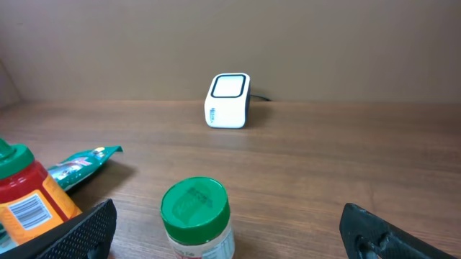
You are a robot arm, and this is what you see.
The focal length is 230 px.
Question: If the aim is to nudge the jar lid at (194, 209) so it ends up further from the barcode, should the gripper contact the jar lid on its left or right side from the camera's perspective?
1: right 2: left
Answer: 2

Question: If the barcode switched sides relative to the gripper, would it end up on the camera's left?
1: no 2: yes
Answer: 1

